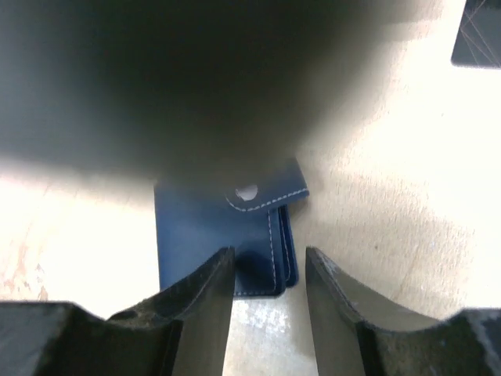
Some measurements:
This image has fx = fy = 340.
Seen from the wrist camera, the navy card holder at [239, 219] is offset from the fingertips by 13 millimeters to the left.
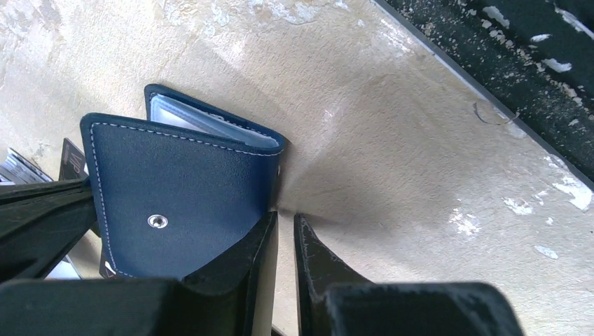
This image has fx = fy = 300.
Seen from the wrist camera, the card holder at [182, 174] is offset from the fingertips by 45 millimeters to the left.
